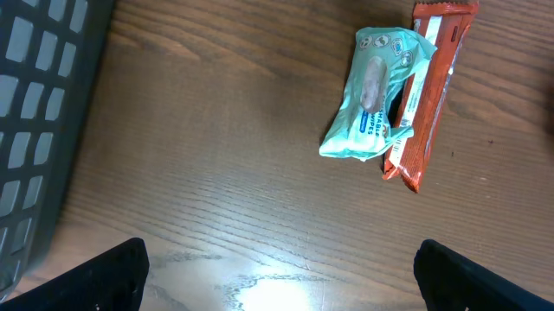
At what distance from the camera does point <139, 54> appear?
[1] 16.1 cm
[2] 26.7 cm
[2] 26.7 cm

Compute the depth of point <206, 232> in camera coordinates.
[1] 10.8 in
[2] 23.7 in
[1] 10.8 in

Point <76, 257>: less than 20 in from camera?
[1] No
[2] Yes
[2] Yes

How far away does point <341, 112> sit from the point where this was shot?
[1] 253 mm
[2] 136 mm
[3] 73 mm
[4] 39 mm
[1] 253 mm

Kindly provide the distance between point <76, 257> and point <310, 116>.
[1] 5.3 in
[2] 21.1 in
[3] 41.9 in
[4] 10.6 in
[4] 10.6 in

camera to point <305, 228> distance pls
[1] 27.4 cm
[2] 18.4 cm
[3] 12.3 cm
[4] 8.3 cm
[1] 27.4 cm

